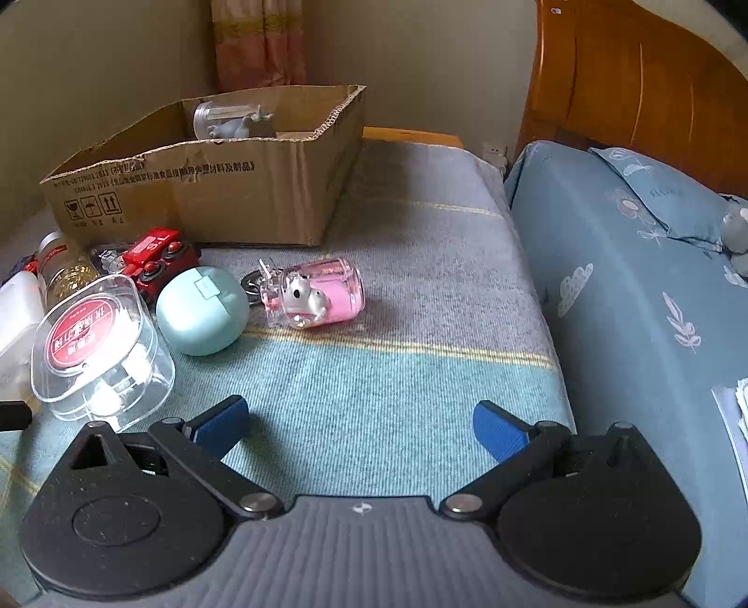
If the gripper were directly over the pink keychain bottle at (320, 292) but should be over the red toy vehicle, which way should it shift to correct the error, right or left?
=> left
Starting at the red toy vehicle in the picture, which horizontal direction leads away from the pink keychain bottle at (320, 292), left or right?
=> left
